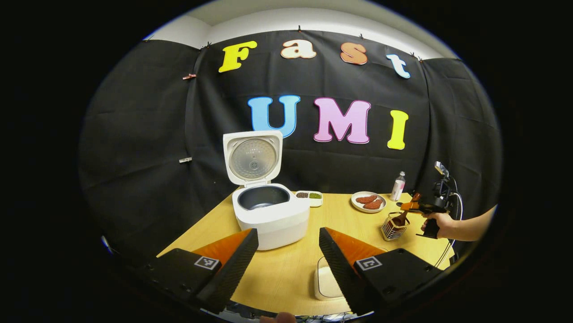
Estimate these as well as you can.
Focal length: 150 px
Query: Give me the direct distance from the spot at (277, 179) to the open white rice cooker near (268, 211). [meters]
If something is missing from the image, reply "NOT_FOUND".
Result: 0.53
